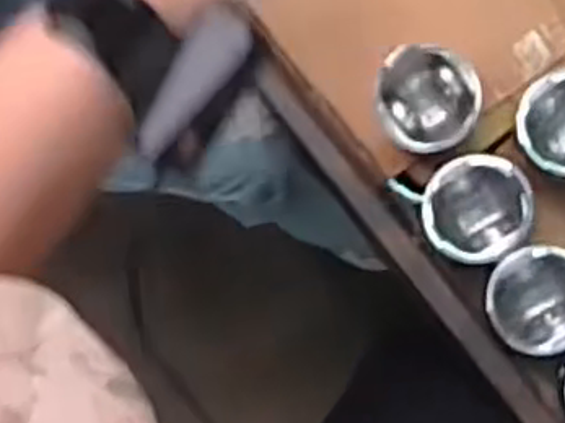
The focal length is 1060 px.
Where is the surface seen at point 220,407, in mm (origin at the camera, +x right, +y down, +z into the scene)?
(-84, 268, 1457)

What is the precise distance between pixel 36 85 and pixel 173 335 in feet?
3.27

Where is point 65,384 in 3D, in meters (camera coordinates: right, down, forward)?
(-0.067, 0.054, 0.335)

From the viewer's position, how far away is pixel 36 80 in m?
0.44

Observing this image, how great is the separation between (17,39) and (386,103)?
42.2 centimetres

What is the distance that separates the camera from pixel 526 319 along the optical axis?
0.85 metres

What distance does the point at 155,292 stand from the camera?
4.548ft

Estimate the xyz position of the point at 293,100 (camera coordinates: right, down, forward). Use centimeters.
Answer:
(0.9, -8.6, 81.7)

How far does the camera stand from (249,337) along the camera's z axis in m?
1.47

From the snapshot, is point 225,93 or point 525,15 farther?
point 525,15

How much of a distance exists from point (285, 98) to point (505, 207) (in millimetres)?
199

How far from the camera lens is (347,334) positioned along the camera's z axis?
1510 mm

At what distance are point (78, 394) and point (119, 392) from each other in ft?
0.04

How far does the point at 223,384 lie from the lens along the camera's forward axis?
57.50 inches

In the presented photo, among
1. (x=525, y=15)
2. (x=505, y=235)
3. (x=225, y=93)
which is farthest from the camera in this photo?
(x=525, y=15)

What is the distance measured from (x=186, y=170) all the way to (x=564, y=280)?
469 millimetres

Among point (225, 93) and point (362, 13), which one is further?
point (362, 13)

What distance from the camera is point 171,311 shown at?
4.625 ft

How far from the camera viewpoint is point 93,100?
0.45 meters

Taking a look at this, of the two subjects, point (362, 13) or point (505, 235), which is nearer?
point (505, 235)

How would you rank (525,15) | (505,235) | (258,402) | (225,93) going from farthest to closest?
(258,402)
(525,15)
(505,235)
(225,93)

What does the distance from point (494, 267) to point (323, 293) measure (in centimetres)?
69.6

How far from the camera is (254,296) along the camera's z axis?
1.46 metres
